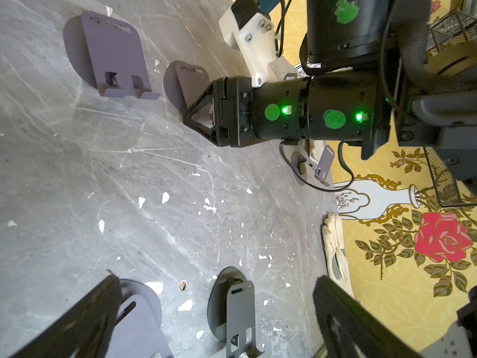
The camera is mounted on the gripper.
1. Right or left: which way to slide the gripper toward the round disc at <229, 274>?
right
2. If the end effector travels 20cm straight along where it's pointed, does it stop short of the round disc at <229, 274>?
No.
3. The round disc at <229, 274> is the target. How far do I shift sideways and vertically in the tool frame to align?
2.2cm right, 15.9cm down.
